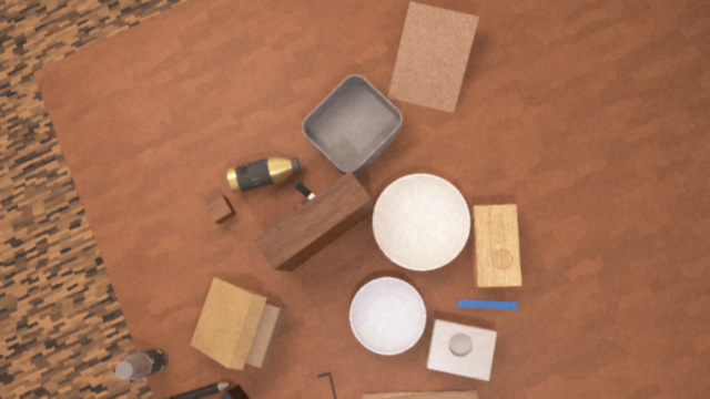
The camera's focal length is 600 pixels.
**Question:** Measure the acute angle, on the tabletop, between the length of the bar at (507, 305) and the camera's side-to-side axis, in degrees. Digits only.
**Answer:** 2

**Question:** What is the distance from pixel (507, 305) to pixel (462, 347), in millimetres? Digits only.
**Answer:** 119

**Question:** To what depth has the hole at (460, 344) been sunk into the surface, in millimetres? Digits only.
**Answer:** 21

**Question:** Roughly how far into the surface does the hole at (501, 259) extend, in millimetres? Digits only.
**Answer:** 9

